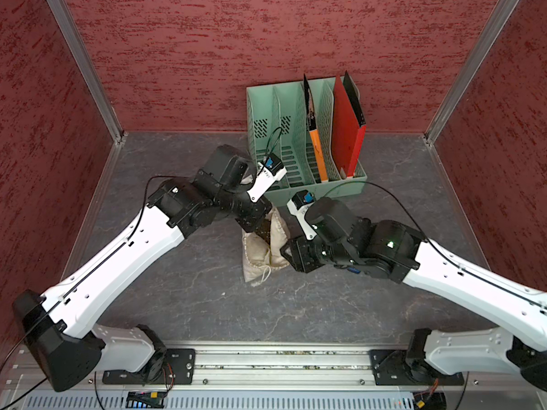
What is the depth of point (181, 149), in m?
1.190
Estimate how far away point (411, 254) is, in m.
0.472
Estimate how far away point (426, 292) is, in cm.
87.1
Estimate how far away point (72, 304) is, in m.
0.402
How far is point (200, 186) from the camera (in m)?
0.535
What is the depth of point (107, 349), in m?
0.498
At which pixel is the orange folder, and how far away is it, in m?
(308, 96), 0.902 m
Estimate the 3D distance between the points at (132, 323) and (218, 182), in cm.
53.5
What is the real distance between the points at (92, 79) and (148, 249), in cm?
81.6
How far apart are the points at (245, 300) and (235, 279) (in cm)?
6.3
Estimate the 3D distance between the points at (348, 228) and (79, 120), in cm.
88.7
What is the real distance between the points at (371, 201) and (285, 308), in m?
0.436
